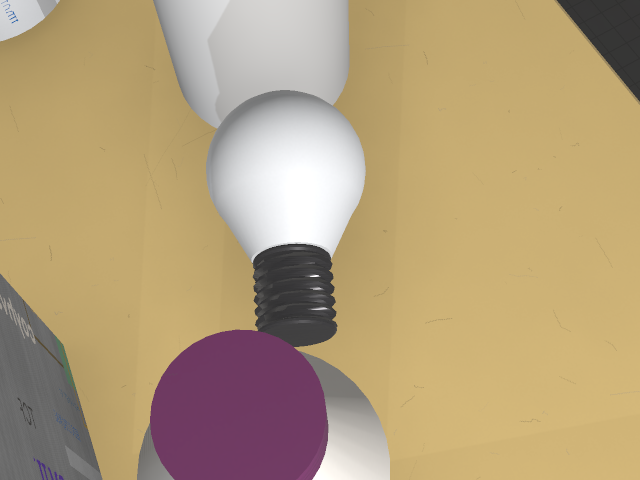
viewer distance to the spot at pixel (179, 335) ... 35.1 cm.
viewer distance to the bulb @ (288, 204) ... 32.0 cm.
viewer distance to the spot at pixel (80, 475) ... 29.9 cm.
